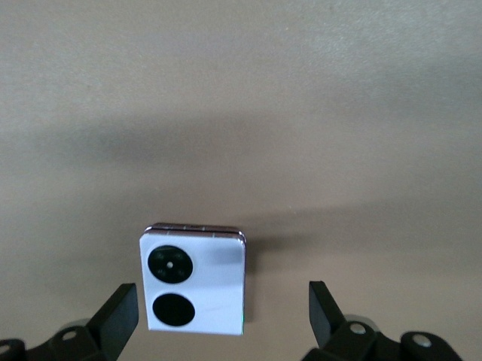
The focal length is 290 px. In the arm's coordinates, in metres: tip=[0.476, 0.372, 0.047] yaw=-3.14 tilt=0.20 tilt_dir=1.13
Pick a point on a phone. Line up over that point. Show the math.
Phone: at (193, 263)
Where the gripper would land: (230, 256)
Gap right in the picture ≈ -0.026 m
Gap up in the picture ≈ -0.007 m
Picture right, in the arm's axes = (cos(yaw), sin(yaw)) = (cos(-3.14), sin(-3.14)) = (-1.000, -0.002)
Picture up, in the arm's axes = (-sin(yaw), cos(yaw)) = (0.002, -1.000)
Move = gap right × picture right + gap up × picture up = -0.026 × (-1.000, -0.002) + (-0.007) × (0.002, -1.000) = (0.026, 0.007) m
New position = tip + move = (0.476, 0.372) + (0.026, 0.007) = (0.502, 0.379) m
Distance to move = √(0.026² + 0.007²) = 0.027 m
Lined up before moving (within 0.02 m)? 0.027 ≥ 0.02, so no
